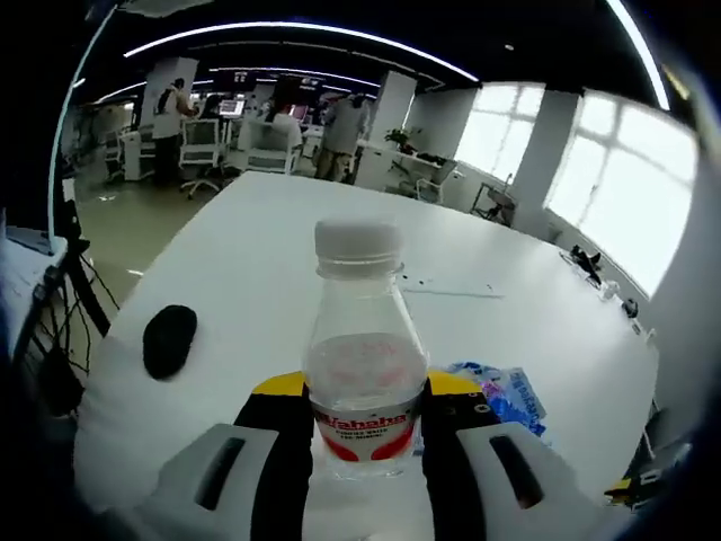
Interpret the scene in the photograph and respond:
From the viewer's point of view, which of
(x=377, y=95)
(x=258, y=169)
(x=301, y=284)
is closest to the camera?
(x=301, y=284)

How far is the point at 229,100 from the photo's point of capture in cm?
213.1

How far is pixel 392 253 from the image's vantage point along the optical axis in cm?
8.0

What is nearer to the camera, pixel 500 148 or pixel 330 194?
pixel 330 194

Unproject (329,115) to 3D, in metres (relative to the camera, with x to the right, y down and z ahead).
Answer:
(-0.420, -1.675, 2.205)

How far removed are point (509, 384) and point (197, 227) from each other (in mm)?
647

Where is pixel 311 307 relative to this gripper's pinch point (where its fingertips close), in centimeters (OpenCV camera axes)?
(-7.8, 0.6, 20.9)

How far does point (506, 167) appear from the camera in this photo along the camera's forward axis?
2949mm

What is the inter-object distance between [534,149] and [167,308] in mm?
3625

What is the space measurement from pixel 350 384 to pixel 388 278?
4.1cm

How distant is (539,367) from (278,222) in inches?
24.43

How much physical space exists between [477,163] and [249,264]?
4.26 m

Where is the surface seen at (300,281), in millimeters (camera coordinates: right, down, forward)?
(-108, 21, 371)

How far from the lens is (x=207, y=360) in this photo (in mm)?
213

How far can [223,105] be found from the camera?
212.8cm

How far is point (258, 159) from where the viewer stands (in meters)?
2.00

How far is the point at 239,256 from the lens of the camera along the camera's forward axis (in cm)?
37.8

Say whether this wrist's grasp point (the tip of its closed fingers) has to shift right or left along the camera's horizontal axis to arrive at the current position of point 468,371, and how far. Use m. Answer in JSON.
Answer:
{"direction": "right", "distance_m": 0.143}

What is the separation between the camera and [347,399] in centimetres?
7.8

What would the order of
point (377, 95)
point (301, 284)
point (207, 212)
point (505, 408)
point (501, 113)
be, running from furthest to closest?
point (377, 95), point (501, 113), point (207, 212), point (301, 284), point (505, 408)

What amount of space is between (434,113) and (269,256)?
243.69 inches

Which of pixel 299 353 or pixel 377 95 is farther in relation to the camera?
pixel 377 95

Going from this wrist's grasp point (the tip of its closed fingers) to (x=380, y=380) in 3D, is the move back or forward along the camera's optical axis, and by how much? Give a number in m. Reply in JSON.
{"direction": "back", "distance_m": 0.045}

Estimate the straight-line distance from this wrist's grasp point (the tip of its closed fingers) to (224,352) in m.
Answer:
0.20

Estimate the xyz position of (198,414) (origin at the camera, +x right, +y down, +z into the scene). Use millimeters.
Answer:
(-170, 147, 159)

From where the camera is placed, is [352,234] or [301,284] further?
[301,284]

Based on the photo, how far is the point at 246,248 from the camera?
0.40 meters
